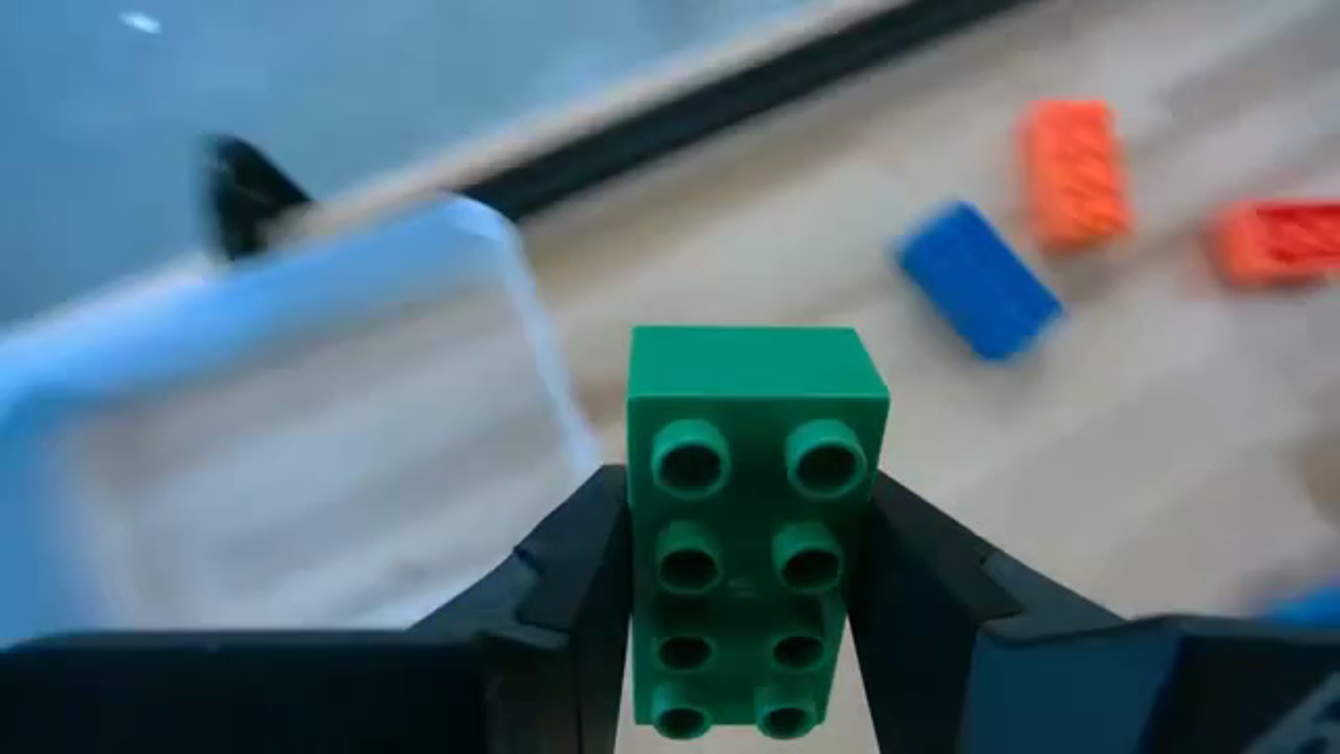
How long is the blue block seen at (x=997, y=304) in reality in centimeters?

6.5

The green block seen at (x=756, y=398) — depth in centimeters?

7.9

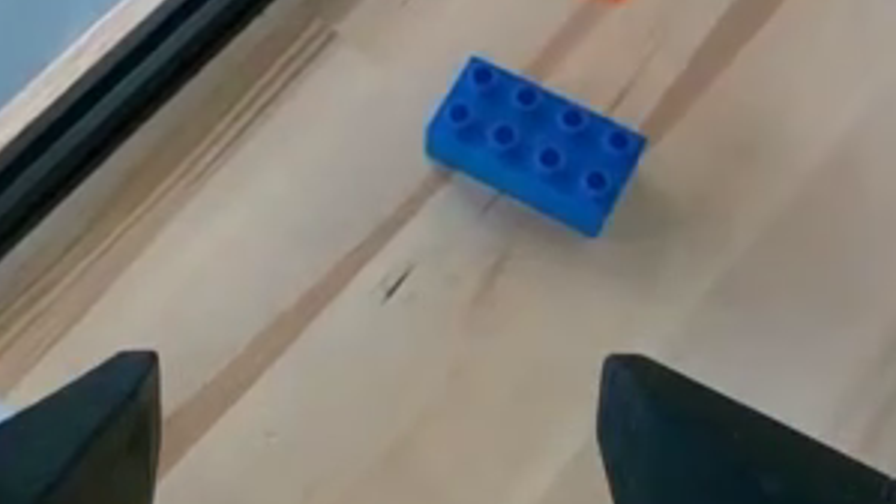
The blue block seen at (x=513, y=133) — depth in centimeters?

31.3

